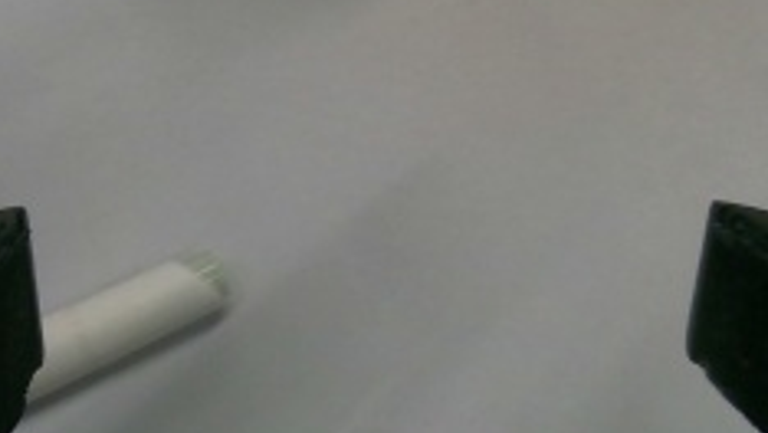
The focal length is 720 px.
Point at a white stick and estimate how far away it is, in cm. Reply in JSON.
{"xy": [175, 296], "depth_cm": 13.7}
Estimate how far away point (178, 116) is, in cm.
16.7
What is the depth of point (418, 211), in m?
0.162
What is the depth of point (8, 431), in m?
0.081
